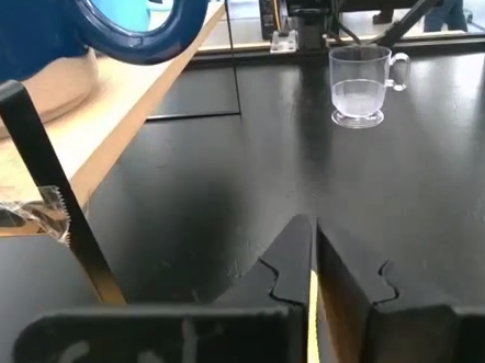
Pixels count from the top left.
How far would the fingers have to move in a straight line to touch the handle located at <149, 47>?
0.110 meters.
Tell me the along-axis distance from the gripper's tips to the dark blue mug located at <15, 19>.
0.041 meters.
By how much, and which way, is the dark blue mug located at <15, 19> off to the side of the gripper?
Left by 0.106 meters.
